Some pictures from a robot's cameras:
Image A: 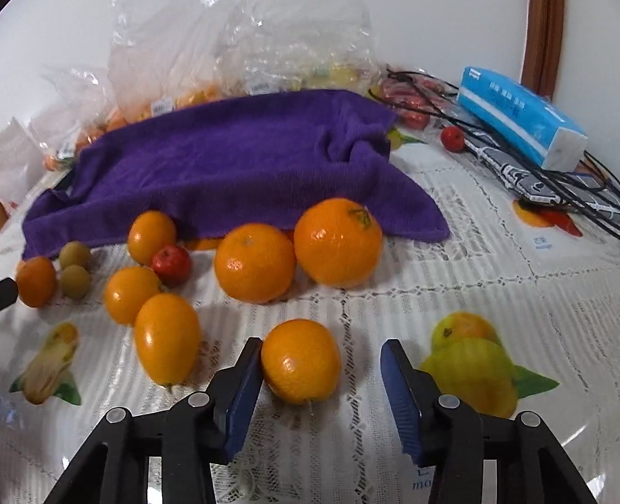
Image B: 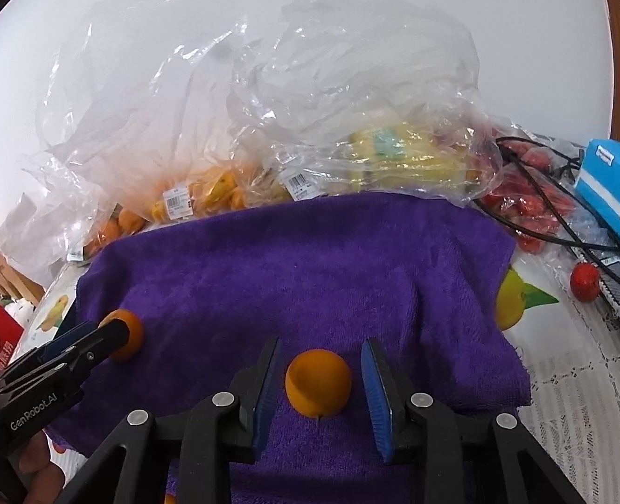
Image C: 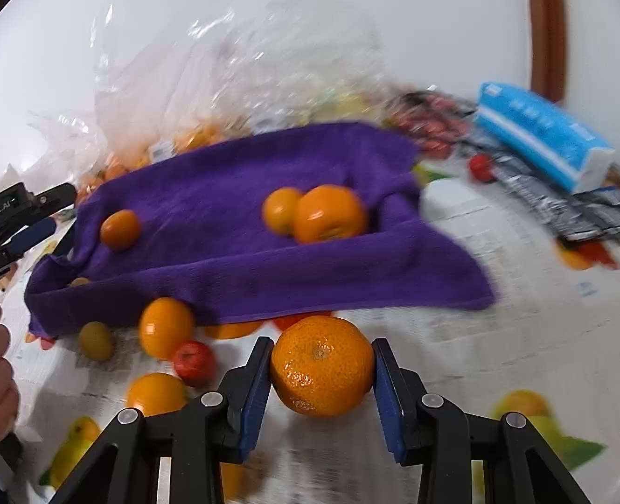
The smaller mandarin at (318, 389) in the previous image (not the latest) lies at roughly 0.114 m from the camera.
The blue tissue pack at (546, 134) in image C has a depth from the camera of 0.188 m.
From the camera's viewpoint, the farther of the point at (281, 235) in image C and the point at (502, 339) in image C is the point at (281, 235) in image C.
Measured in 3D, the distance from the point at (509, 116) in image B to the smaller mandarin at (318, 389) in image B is 0.407 m.
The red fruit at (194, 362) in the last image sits 0.126 m from the camera.
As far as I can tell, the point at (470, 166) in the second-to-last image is 0.161 m from the camera.
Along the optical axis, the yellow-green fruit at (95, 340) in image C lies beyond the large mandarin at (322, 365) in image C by 0.052 m.
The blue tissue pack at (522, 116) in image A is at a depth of 0.210 m.
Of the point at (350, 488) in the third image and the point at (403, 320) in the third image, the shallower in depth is the point at (350, 488) in the third image.
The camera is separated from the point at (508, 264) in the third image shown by 0.156 m.
